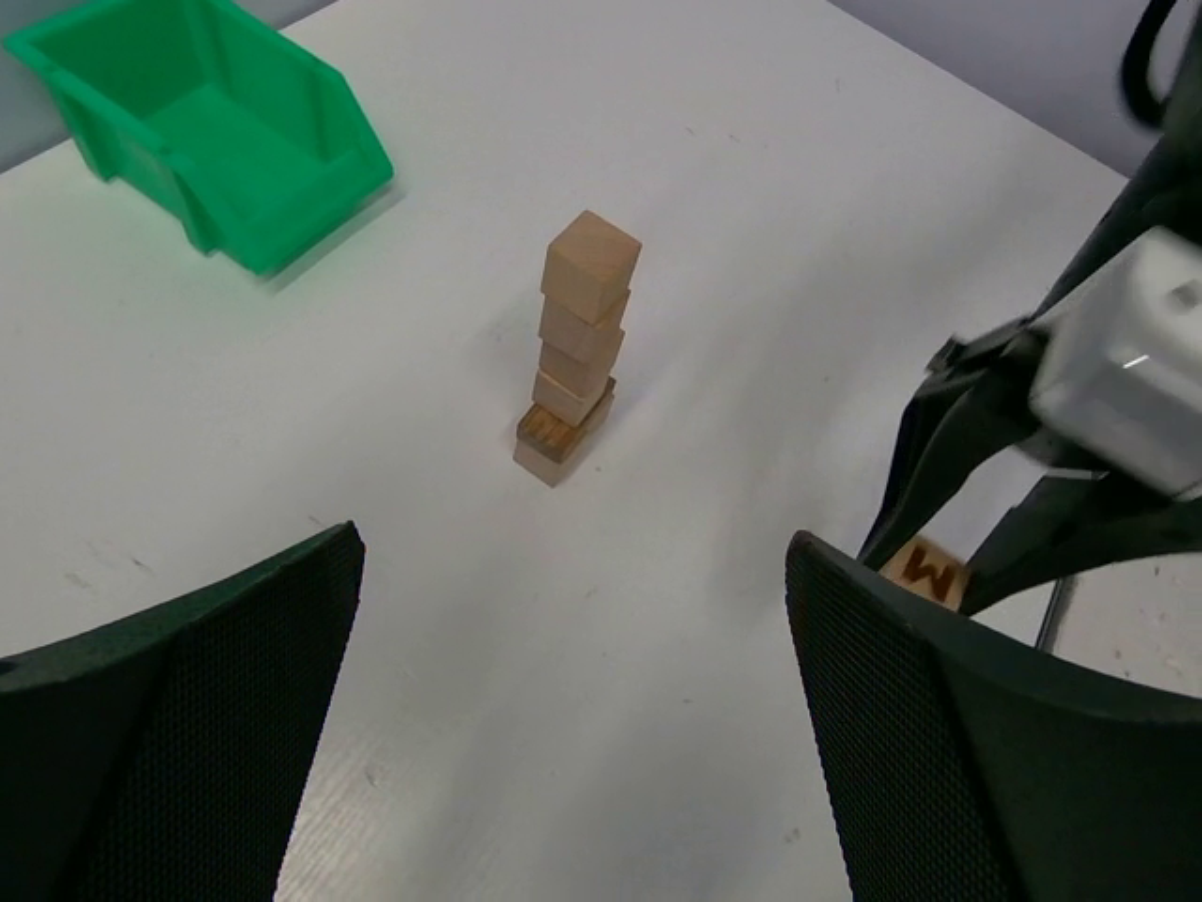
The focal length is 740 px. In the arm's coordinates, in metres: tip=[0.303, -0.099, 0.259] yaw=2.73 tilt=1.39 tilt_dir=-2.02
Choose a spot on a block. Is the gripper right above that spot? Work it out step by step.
Block: pixel (594, 254)
Where the gripper would land: (501, 730)
Gap right in the image ≈ 0.017 m
Gap up in the image ≈ 0.163 m
Image right, in the arm's axes = (cos(yaw), sin(yaw)) = (cos(2.73), sin(2.73)) = (-0.916, 0.400)
Image up, in the arm's axes = (-sin(yaw), cos(yaw)) = (-0.400, -0.916)
Move = gap right · image right + gap up · image up = 0.017 · (-0.916, 0.400) + 0.163 · (-0.400, -0.916) = (-0.081, -0.143) m
New position = tip + move = (0.303, -0.099) + (-0.081, -0.143) = (0.222, -0.242) m
Length of the move = √((-0.081)² + (-0.143)²) = 0.164 m
Lined up (within 0.02 m)? 0.164 ≥ 0.02, so no
